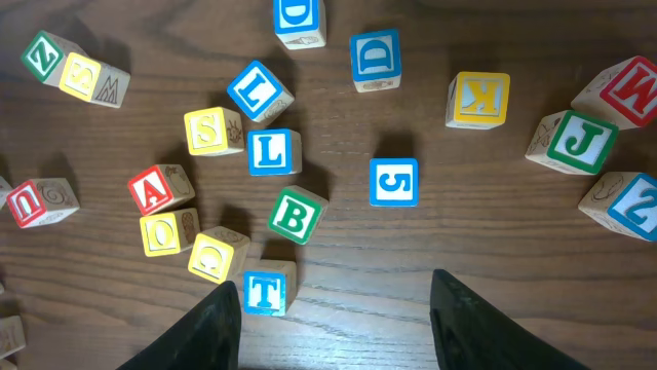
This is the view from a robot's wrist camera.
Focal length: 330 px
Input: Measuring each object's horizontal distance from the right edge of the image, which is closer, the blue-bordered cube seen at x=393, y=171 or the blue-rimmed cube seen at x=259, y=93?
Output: The blue-bordered cube
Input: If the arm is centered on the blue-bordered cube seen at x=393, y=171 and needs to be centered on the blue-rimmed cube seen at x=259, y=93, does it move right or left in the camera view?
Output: Left
